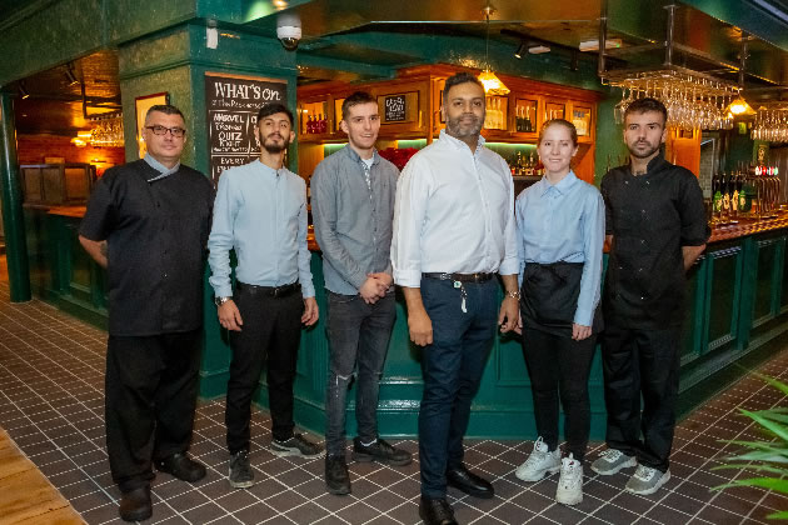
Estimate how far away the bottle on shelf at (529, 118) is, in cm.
778.1
